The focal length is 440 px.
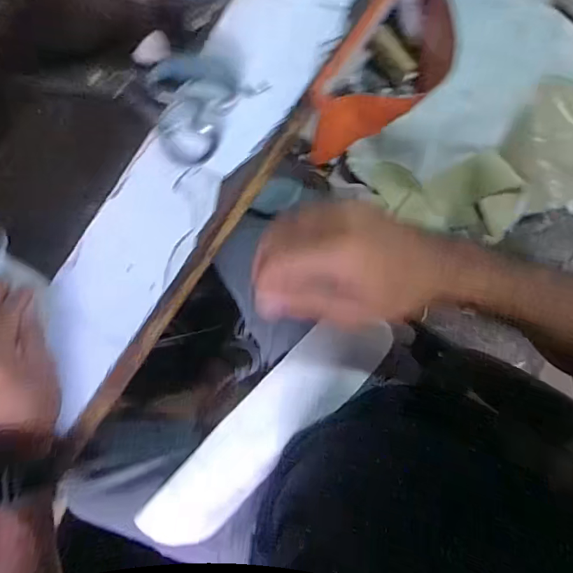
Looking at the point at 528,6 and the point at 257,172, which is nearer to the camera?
the point at 257,172

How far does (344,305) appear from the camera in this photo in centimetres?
27.6

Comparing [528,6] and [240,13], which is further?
[528,6]

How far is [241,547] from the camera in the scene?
1.939ft

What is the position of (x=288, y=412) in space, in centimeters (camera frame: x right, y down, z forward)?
(0.2, 17.1, 59.0)

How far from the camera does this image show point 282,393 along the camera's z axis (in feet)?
1.929

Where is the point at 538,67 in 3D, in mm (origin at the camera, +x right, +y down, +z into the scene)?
(572, -497, 990)

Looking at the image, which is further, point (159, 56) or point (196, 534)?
point (196, 534)

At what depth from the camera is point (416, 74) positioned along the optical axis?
463 millimetres

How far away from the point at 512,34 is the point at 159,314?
1.099m

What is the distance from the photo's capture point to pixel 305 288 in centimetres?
27.8

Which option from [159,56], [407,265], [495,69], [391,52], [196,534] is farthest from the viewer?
[495,69]

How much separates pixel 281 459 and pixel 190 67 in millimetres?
485

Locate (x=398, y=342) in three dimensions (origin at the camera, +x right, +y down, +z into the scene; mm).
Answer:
(145, 72, 566)

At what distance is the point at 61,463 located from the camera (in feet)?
1.319

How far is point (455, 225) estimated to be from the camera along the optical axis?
1.066 metres

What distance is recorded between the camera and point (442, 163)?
3.326 feet

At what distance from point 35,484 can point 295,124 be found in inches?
15.44

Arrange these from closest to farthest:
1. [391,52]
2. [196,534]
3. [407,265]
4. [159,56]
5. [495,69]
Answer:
[407,265] < [159,56] < [391,52] < [196,534] < [495,69]

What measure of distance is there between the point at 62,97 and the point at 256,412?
438mm

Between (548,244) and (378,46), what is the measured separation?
2.746 ft

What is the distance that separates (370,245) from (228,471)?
459mm

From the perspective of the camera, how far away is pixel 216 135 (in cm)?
39.0
